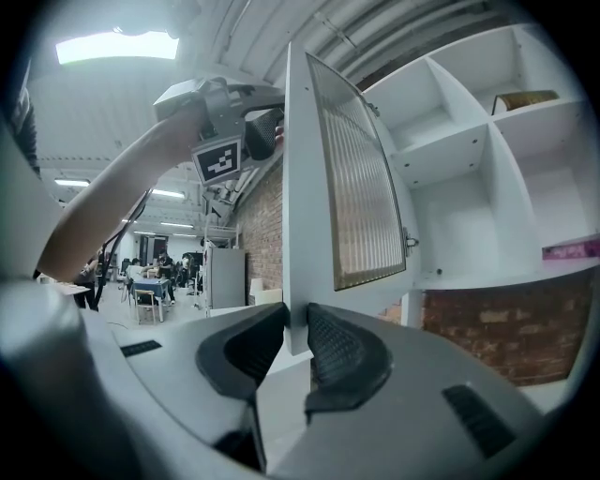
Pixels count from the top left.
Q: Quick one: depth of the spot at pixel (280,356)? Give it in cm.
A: approximately 69.5 cm
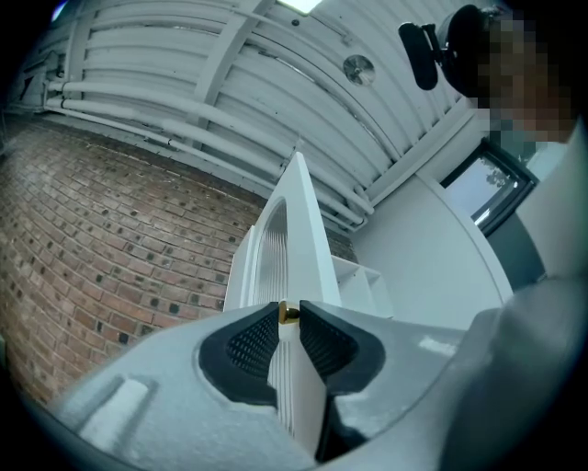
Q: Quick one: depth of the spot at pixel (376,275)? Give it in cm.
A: approximately 91.9 cm
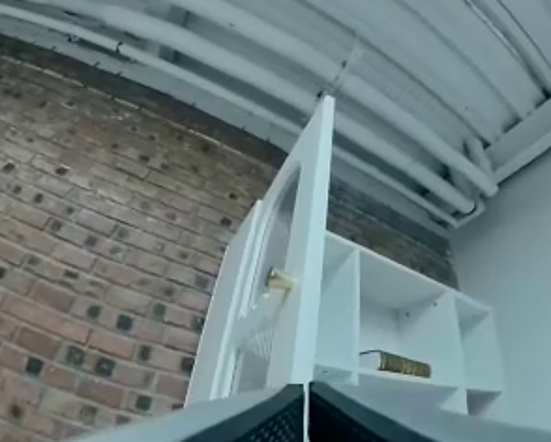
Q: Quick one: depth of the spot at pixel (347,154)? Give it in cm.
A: approximately 124.6 cm
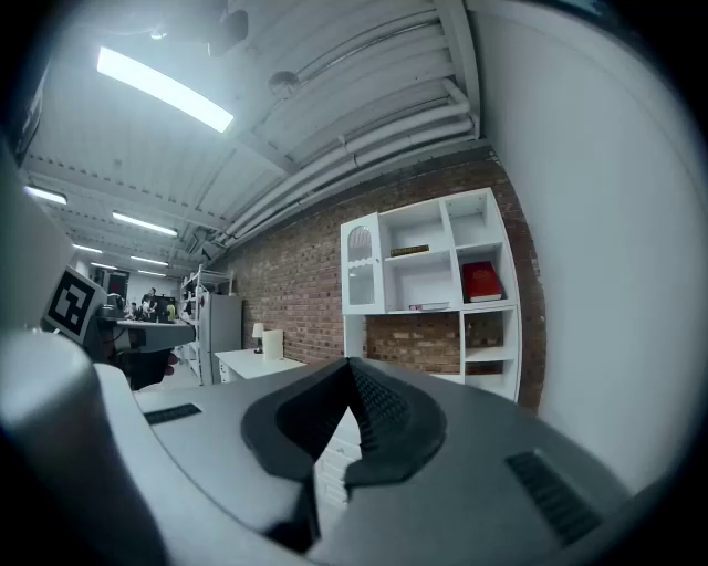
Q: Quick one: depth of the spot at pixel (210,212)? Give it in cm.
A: approximately 236.1 cm
